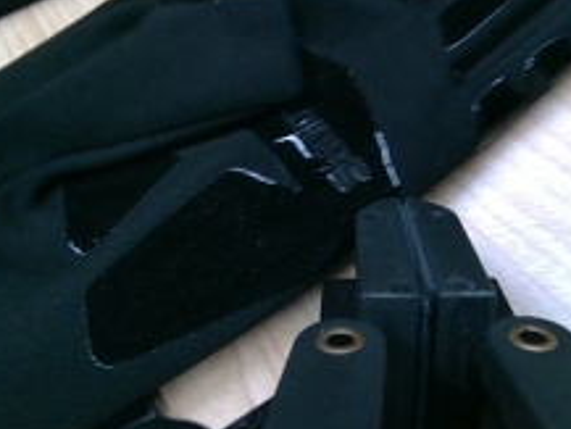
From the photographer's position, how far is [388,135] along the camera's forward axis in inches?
4.81

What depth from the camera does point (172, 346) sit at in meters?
0.113

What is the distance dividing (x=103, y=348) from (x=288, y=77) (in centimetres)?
6.9

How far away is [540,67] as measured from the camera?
4.85 inches

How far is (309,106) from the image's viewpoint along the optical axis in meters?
0.129

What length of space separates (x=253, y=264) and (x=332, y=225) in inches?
0.73

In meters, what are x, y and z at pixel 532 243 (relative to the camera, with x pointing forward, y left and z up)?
(0.115, -0.052, -0.006)

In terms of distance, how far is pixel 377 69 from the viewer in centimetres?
12.9

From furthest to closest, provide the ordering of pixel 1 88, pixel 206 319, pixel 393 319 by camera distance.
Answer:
pixel 1 88
pixel 206 319
pixel 393 319

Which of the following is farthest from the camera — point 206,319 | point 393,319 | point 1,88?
point 1,88

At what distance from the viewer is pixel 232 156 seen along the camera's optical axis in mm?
127

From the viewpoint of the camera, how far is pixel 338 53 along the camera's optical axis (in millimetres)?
133

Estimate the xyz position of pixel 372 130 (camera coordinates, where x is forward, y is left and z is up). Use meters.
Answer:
(0.124, -0.019, 0.018)

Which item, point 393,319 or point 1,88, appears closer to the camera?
point 393,319

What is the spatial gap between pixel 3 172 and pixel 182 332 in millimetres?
57

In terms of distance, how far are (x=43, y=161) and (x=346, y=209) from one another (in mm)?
70

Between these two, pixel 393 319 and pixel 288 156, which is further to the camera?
pixel 288 156

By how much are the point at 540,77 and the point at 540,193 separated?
0.027 meters

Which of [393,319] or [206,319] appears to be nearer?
[393,319]

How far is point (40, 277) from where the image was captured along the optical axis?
122mm

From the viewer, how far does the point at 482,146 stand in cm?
12.6

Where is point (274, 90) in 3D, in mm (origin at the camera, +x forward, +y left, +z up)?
(132, 2, 28)

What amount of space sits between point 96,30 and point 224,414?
0.100 meters
